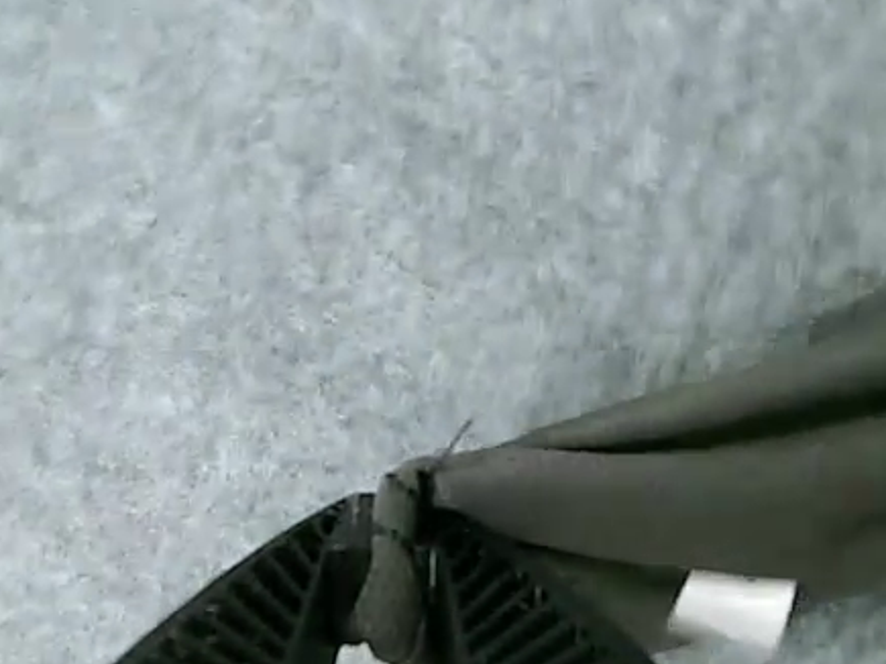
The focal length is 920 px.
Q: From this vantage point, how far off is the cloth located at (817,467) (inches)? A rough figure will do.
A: Roughly 5 in.
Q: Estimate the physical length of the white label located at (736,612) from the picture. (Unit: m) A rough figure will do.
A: Probably 0.02 m.
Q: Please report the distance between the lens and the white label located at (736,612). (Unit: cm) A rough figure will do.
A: About 15 cm.
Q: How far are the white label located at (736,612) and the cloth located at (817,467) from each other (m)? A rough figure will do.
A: The distance is about 0.03 m.
